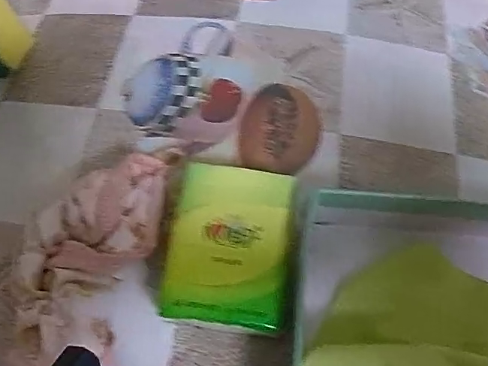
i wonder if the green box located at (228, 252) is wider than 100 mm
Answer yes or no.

no

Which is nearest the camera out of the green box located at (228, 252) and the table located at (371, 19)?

the green box

